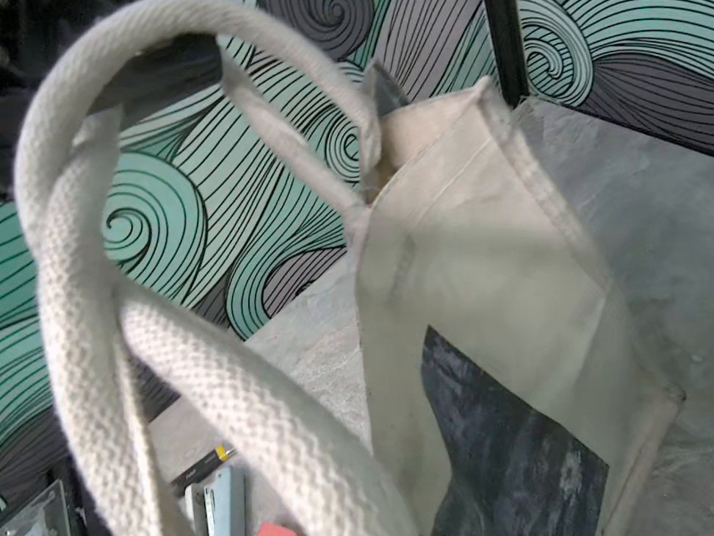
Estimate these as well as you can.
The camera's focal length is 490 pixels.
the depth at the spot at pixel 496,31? 27.7 inches
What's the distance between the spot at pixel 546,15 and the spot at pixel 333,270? 16.5 inches
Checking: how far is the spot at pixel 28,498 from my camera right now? 24.8 inches
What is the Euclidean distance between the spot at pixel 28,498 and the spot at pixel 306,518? 28.2 inches
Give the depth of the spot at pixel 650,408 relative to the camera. 15.3 inches
